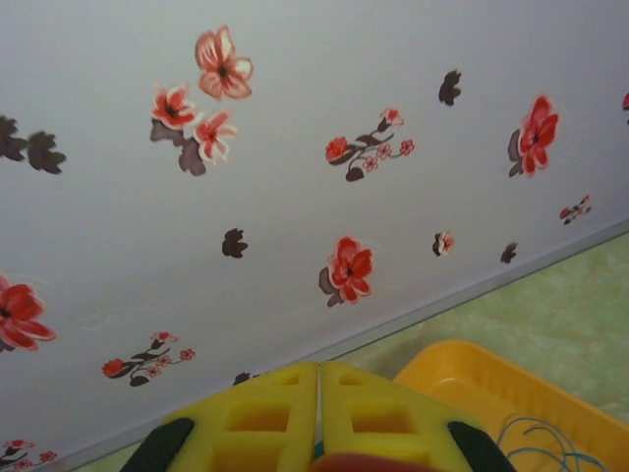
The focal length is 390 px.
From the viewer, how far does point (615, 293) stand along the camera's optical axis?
0.568 metres

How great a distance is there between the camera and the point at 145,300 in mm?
479

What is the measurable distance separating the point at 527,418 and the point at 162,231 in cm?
46.3

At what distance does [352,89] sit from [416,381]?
1.172ft

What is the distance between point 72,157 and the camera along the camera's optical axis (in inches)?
15.06

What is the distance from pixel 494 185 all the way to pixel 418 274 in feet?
0.580

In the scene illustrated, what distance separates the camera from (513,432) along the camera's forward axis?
43.4 cm

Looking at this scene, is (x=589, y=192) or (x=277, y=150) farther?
(x=589, y=192)

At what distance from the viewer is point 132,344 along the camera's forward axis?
0.501 metres

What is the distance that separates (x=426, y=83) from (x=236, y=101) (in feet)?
0.755

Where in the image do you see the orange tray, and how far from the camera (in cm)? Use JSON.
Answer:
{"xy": [462, 369], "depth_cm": 49.0}

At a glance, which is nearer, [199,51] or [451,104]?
[199,51]

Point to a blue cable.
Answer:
[565,455]

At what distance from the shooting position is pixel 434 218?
0.569 meters

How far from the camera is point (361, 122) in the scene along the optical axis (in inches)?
18.28

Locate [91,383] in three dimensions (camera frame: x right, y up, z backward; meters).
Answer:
(-0.296, -0.195, -0.508)

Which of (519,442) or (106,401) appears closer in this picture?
(519,442)

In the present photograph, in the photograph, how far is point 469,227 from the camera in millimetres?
598

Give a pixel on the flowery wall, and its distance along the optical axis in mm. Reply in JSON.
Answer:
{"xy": [294, 147], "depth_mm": 452}

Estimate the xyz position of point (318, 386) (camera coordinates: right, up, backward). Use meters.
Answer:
(0.001, -0.030, -0.076)
